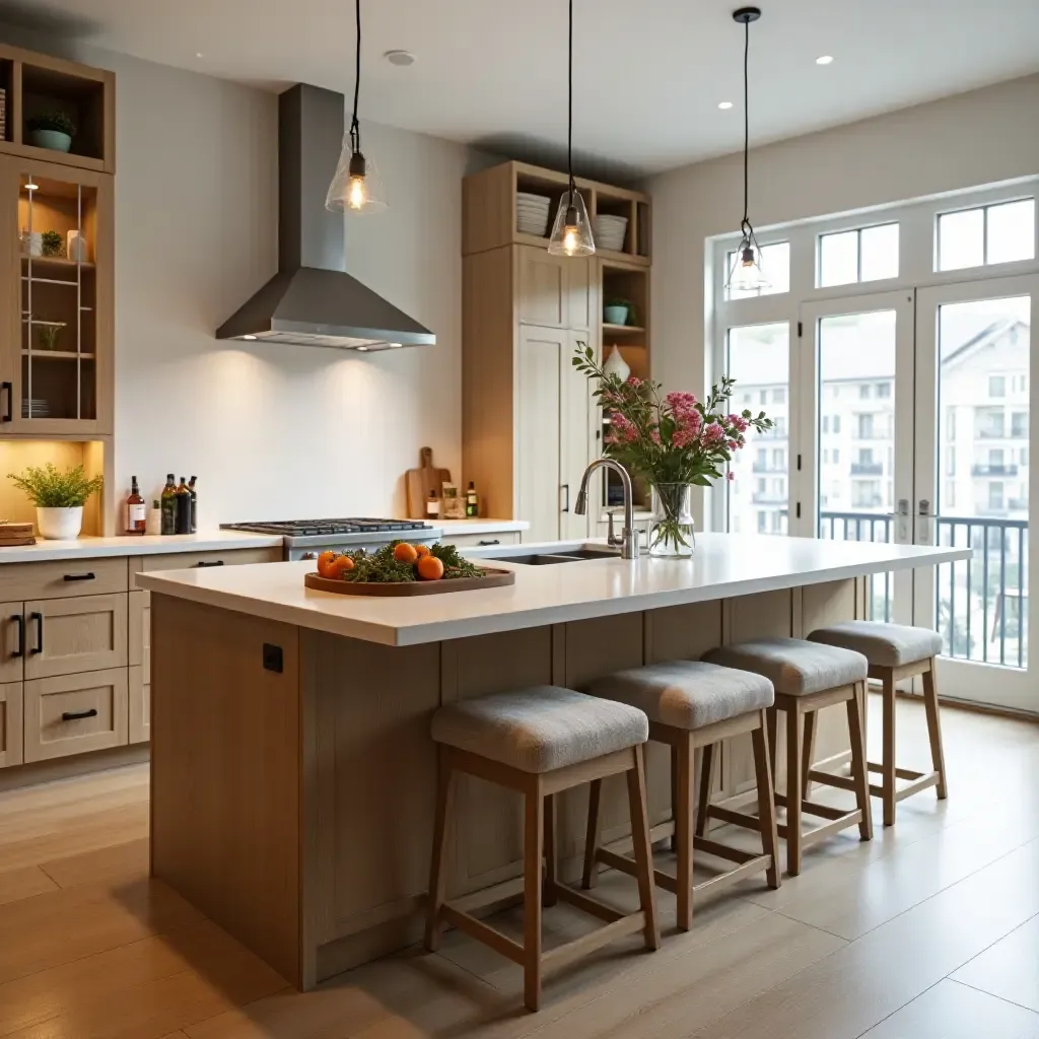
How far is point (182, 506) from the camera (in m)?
4.711
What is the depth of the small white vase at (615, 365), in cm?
620.3
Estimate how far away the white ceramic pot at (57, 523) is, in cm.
429.7
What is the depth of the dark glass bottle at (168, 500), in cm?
469.5
